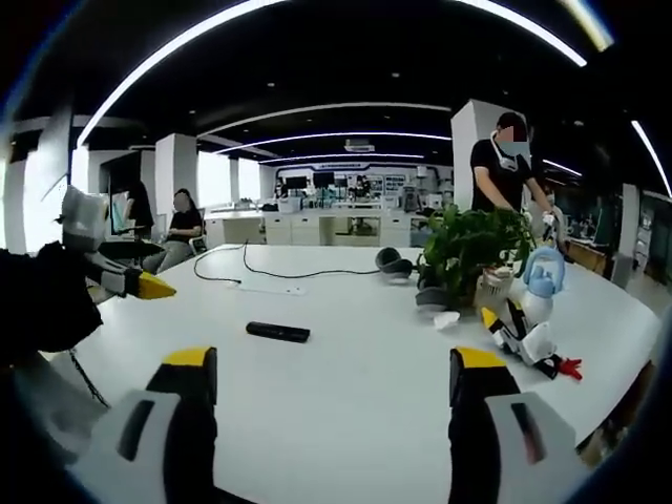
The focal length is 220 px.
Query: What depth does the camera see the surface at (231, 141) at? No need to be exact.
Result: The depth is 435 cm.
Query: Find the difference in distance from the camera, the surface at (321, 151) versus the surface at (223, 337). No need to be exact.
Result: 495 cm.
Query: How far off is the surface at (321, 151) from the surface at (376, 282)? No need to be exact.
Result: They're about 543 cm apart.
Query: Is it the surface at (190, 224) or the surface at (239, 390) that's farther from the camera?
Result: The surface at (190, 224) is the farther one.
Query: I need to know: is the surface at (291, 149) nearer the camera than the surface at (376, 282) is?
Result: no
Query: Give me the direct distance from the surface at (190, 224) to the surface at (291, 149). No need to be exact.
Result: It's about 411 cm.
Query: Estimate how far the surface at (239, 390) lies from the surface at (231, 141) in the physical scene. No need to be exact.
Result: That's roughly 546 cm.
